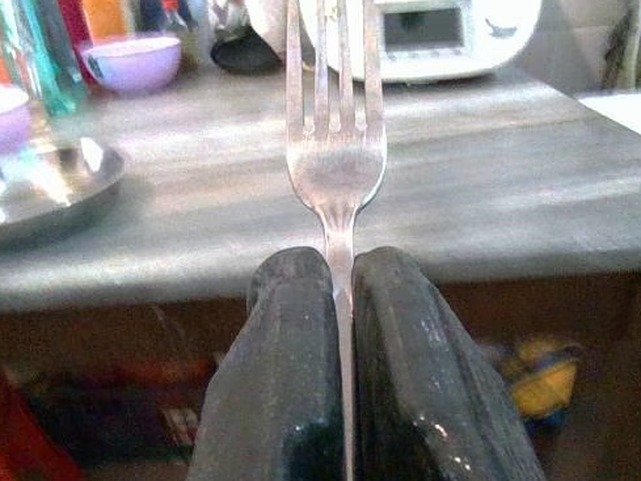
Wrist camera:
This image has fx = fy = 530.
larger camera distance the fork at pixel (x=336, y=168) or the spot at (x=76, y=98) ... The spot at (x=76, y=98)
distance between the fork at pixel (x=336, y=168) and the spot at (x=126, y=241) ... 26.2 cm
sensor-to-spot at (x=126, y=241) distance ... 34.9 cm
the spot at (x=279, y=353) compared to the spot at (x=505, y=95), nearer ... The spot at (x=279, y=353)
the spot at (x=260, y=278) depth value ... 9.2 cm
the spot at (x=64, y=279) depth ... 31.5 cm
camera depth of the spot at (x=632, y=122) ... 51.7 cm
